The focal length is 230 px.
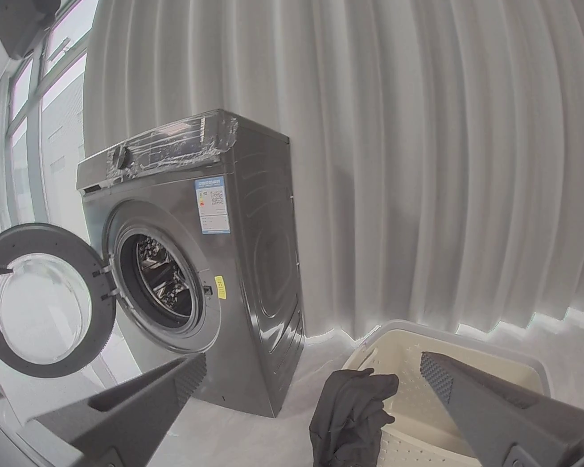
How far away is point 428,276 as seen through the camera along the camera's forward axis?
78.7cm

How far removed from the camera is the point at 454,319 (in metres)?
0.77

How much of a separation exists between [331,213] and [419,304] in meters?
0.50

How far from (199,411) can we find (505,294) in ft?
4.08

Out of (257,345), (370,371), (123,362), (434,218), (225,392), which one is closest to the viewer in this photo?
(370,371)

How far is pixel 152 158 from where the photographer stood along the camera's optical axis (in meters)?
0.45

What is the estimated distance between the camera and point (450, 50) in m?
0.55

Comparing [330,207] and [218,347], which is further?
[330,207]

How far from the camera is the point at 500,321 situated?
2.493 feet

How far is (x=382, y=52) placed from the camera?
64.9 cm

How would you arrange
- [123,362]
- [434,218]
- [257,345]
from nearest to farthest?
[257,345], [434,218], [123,362]

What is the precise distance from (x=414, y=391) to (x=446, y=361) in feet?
2.01

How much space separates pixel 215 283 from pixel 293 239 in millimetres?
371

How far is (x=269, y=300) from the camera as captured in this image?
0.60 metres

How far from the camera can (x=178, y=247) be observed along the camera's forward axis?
20.33 inches

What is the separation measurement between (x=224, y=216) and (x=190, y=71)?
31.68 inches

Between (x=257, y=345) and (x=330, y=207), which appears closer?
(x=257, y=345)

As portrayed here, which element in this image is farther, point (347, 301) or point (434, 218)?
point (347, 301)

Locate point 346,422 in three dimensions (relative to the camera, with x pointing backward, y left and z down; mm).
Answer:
(-290, -79, 295)

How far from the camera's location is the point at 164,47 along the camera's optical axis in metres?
0.81

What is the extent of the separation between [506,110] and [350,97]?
1.828 feet

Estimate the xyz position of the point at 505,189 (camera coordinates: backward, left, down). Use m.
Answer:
(-0.618, -0.757, -0.163)

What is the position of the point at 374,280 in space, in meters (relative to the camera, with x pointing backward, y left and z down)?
(-0.873, -0.326, 0.187)
